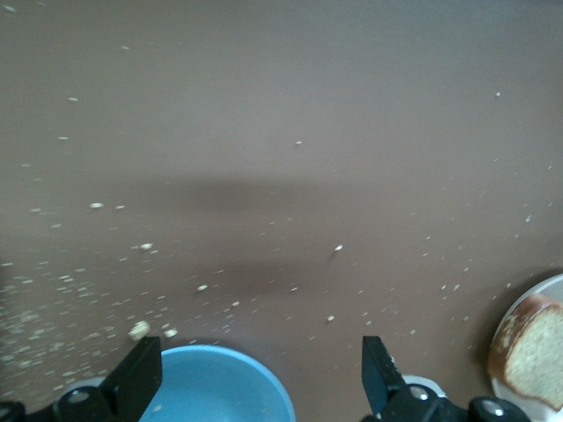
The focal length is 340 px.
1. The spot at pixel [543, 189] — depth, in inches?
About 14.3 in
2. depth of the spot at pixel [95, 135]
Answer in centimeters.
About 30.1 cm
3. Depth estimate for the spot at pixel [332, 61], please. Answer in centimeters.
About 31.4 cm
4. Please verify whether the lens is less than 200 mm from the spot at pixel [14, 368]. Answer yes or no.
No
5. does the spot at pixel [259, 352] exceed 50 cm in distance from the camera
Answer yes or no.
No
